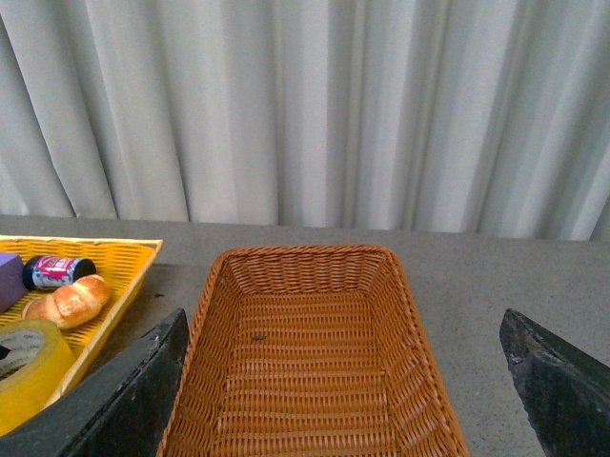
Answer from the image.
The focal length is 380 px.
1. Please determine whether the spot at (162,219) is closer to the camera than the spot at (535,417). Yes or no?
No
2. What's the camera depth reading for the spot at (30,210), in centimeters?
74.0 centimetres
3. Please determine whether the spot at (369,439) is closer to the camera than the spot at (85,118). Yes or no?
Yes
4. Work out how far the spot at (116,312) is from the camera's viewpoint. I need it in centimeters.
43.7 centimetres
